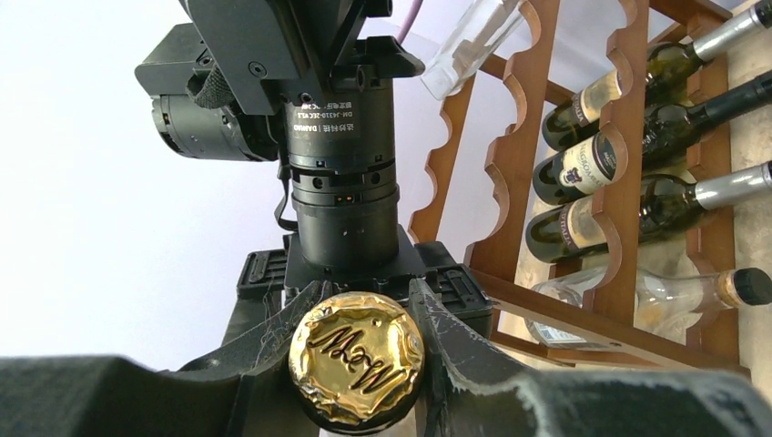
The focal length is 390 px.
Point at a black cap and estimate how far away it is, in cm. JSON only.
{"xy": [751, 281], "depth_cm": 29.4}
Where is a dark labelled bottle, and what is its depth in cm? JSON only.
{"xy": [563, 234], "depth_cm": 49.8}
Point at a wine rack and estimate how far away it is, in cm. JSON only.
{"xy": [599, 322], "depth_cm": 29.8}
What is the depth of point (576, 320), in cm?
29.3
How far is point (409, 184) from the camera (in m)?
0.716
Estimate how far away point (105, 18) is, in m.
0.636
